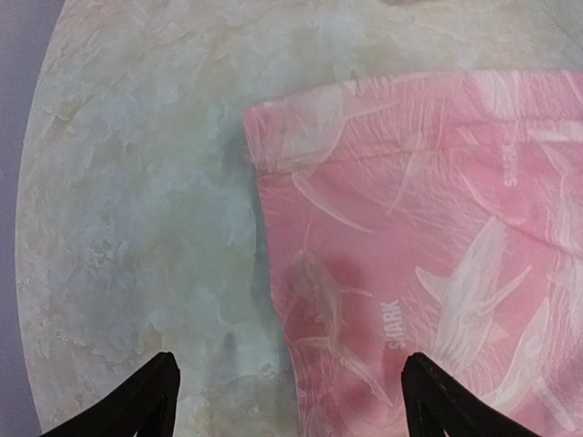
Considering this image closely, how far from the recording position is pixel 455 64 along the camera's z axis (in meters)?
0.160

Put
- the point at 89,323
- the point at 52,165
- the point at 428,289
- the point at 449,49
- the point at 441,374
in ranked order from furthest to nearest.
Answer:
1. the point at 52,165
2. the point at 89,323
3. the point at 449,49
4. the point at 428,289
5. the point at 441,374

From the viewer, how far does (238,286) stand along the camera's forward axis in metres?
0.171

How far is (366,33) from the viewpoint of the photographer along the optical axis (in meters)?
0.173

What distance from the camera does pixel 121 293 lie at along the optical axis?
186mm

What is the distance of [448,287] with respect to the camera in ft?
0.456

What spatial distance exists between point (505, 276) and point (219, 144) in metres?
0.181

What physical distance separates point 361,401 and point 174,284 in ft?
0.415

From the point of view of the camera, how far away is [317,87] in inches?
6.87

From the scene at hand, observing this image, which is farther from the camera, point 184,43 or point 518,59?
point 184,43

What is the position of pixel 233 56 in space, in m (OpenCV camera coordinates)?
(-0.037, -0.105, 0.188)

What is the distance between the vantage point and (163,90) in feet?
0.644

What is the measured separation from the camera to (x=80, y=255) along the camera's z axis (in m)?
0.196

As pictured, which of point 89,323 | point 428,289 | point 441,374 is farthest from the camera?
point 89,323

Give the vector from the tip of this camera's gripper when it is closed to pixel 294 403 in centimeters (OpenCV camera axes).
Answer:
(0.3, 5.8, 6.5)

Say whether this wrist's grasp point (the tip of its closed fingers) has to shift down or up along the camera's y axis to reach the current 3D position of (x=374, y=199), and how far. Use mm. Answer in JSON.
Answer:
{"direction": "up", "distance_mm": 60}

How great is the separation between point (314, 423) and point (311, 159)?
0.144 meters

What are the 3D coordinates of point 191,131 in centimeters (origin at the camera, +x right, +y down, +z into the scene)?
(-6.3, -5.3, 18.7)

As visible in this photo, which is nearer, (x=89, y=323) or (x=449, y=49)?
(x=449, y=49)

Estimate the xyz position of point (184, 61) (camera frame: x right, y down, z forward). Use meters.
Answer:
(-0.075, -0.109, 0.196)

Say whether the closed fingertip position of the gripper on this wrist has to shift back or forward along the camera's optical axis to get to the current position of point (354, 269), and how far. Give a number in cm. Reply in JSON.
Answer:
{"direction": "forward", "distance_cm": 5.7}

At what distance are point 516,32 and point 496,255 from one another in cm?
16.0

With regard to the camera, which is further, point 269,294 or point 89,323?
point 89,323

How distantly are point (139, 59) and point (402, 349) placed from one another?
266 millimetres

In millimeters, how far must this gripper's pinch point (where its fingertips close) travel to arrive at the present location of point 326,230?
80

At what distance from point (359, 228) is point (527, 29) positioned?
198 millimetres

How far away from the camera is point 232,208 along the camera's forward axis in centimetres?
17.6
